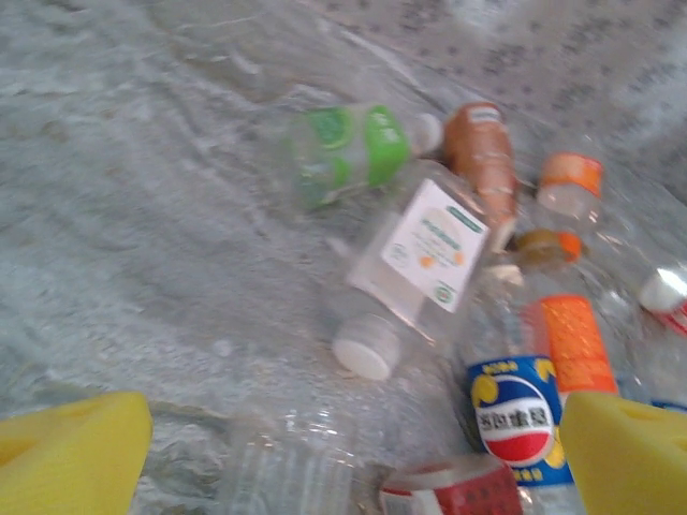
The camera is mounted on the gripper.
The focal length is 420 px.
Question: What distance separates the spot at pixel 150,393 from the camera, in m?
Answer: I'd estimate 0.222 meters.

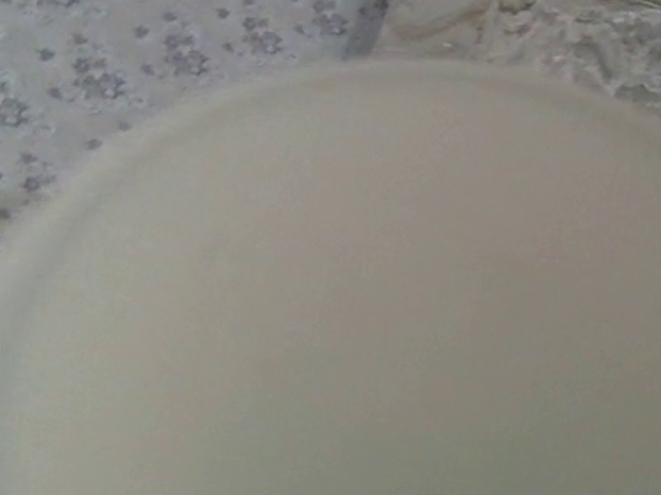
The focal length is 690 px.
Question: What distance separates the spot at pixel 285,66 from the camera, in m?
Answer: I'd estimate 0.748 meters.

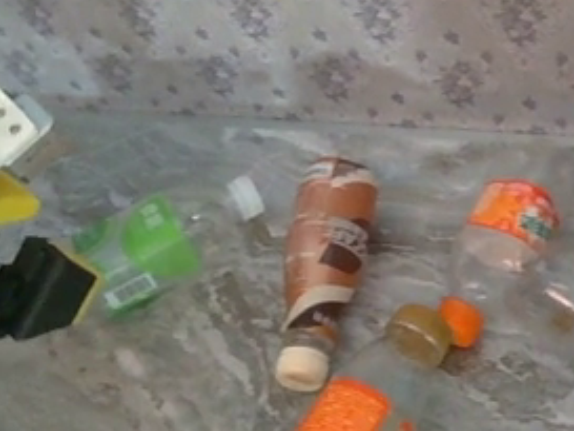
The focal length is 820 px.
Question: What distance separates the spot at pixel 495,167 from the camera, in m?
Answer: I'd estimate 0.638 meters.

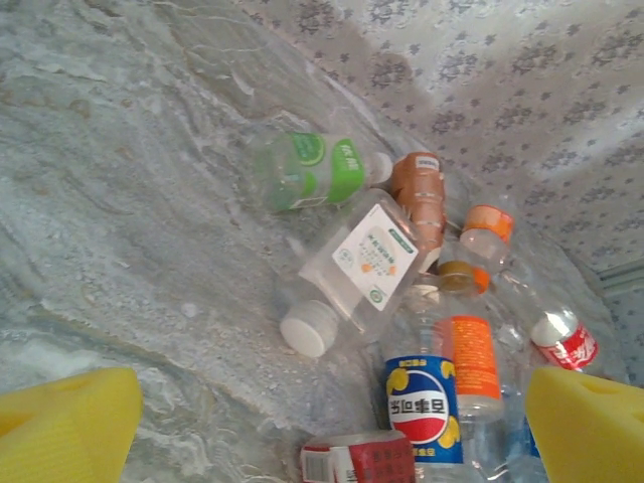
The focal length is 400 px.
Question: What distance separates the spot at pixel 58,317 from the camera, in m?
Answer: I'd estimate 0.228 meters.

